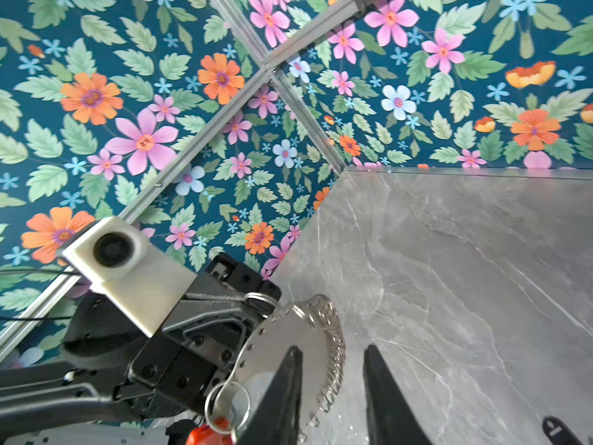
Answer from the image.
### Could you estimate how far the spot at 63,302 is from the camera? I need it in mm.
639 millimeters

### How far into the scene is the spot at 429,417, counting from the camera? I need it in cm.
34.1 centimeters

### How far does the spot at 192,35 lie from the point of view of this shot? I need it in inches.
26.2 inches

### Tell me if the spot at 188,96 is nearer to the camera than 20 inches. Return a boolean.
false

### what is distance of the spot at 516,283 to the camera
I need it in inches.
13.8 inches

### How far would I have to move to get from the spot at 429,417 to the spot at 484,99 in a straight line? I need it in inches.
20.0 inches

